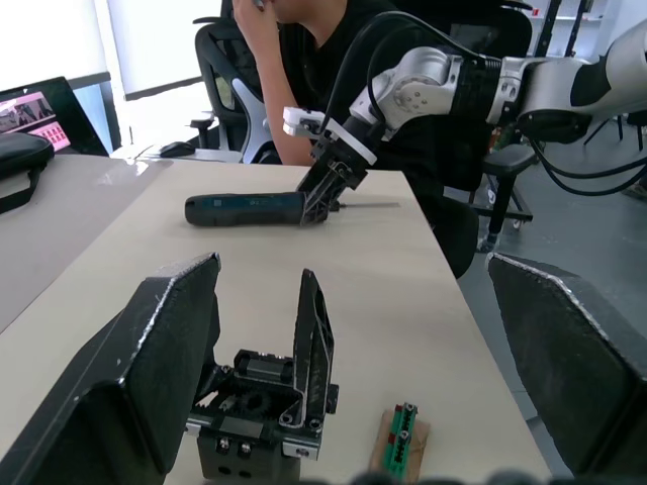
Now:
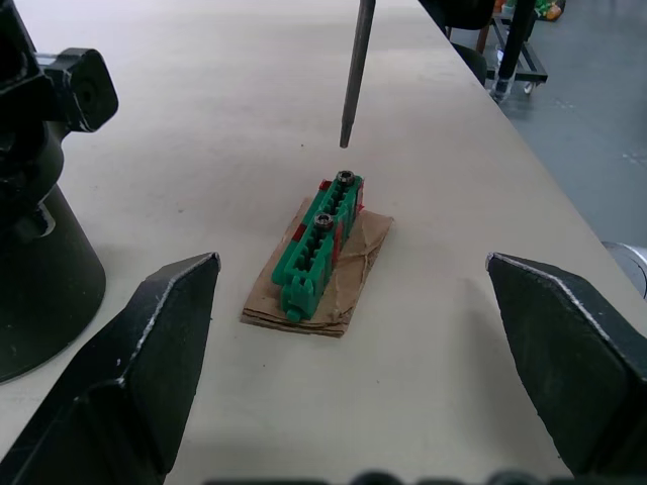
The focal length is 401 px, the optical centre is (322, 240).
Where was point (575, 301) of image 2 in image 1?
on the gripper
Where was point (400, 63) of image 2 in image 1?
[423, 294]
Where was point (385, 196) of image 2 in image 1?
[425, 407]
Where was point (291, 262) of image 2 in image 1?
[393, 457]
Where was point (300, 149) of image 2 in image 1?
[375, 370]
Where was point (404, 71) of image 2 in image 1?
[426, 302]
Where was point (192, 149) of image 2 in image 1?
hidden
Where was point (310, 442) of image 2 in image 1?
out of view
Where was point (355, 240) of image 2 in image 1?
[414, 440]
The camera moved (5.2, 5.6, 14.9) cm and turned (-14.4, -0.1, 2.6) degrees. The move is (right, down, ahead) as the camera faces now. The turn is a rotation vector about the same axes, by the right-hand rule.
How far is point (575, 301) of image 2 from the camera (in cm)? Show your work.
In image 1: it moves with the camera, so can't triangulate
Depth by eye ≈ 6.8 cm
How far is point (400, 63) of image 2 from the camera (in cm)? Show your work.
In image 1: (423, 294)
Lens distortion: small
Corrected for the turn = (423, 294) rotated by (14.4, 0.1, -2.6) degrees = (424, 188)
Parallax in y = 188 - 63 = 125 px
Pixels from centre = 188 - 240 = -52 px
Depth = (focal length × move down - pixels from centre × move ahead) / parallax = (401 × 5.6 - (-52) × 14.9) / 125 = (2245.6 - (-774.8)) / 125 = 3020.4 / 125 = 24.2 cm
